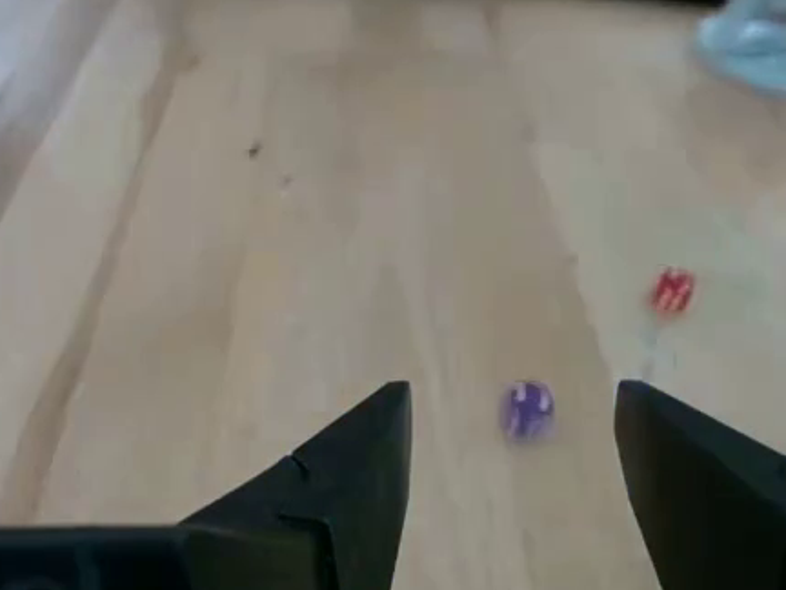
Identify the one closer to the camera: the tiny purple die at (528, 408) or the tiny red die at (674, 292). The tiny purple die.
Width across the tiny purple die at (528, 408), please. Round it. 2 cm.
